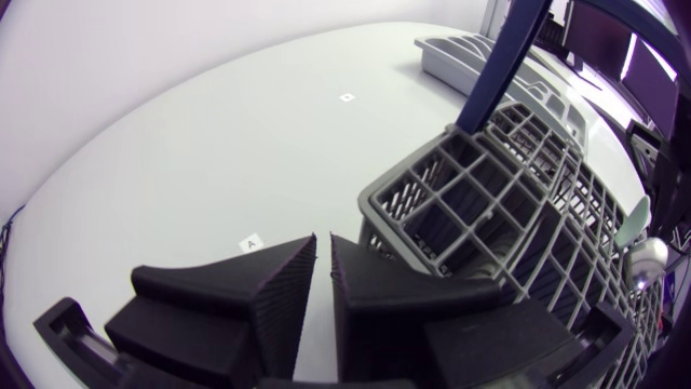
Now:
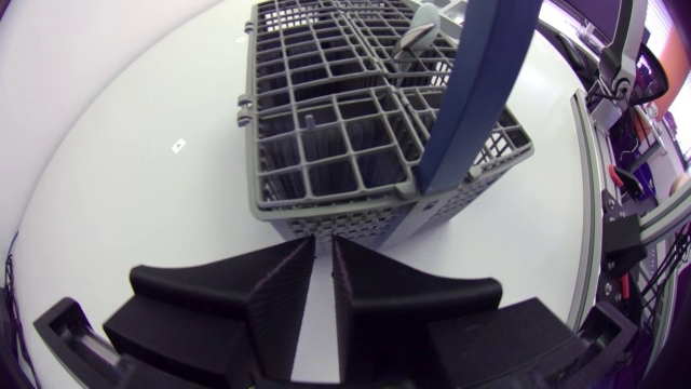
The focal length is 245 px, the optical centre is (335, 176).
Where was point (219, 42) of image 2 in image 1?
[318, 91]
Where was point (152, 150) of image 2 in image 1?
[208, 232]
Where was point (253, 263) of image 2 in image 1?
on the gripper
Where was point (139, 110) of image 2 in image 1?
[197, 152]
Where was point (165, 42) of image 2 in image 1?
[245, 63]
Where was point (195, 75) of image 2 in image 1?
[284, 131]
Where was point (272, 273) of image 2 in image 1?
on the gripper
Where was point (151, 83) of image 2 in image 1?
[219, 117]
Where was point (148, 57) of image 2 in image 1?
[220, 76]
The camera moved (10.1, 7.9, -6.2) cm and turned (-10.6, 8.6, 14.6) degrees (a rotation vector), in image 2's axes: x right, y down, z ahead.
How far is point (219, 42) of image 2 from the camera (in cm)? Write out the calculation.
In image 1: (318, 91)
Lens distortion: too large to triangulate
Depth by eye ≈ 36.3 cm
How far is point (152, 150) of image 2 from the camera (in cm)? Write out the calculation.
In image 1: (208, 232)
Lens distortion: too large to triangulate
Depth by eye ≈ 24.8 cm
